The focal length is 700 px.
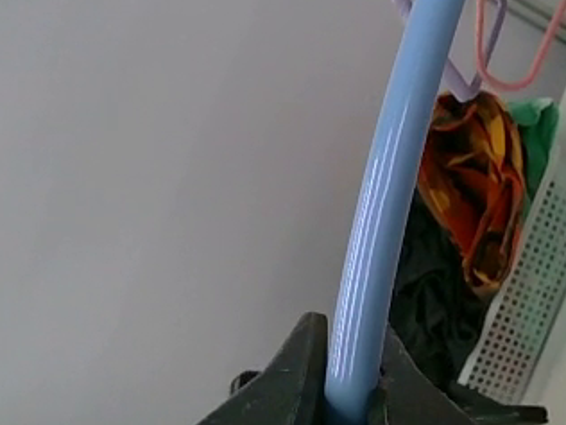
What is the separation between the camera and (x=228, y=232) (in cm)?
97.0

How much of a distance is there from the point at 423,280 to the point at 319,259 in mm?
258

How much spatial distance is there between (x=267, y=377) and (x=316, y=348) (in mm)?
14

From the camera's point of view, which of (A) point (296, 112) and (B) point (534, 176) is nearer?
(B) point (534, 176)

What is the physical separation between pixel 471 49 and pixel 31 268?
2.254 feet

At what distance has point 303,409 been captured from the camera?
0.294 feet

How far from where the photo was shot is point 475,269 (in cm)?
71.8

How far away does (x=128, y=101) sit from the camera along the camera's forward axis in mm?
939

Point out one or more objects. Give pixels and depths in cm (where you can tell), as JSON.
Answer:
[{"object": "blue hanger", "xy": [420, 128]}, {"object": "white basket", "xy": [532, 280], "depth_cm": 76.0}]

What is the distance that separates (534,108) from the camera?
736 mm

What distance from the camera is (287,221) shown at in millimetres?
987

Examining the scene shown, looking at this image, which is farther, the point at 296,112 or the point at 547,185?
the point at 296,112

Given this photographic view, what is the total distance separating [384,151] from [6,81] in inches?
35.61

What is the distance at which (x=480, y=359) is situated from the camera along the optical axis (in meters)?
0.746

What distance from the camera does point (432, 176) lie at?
2.475 feet

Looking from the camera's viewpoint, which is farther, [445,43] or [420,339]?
[420,339]

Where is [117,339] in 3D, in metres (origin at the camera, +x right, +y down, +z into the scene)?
(-0.214, 0.167, 0.944)

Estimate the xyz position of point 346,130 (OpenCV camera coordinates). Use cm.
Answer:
(9.2, -11.7, 100.1)
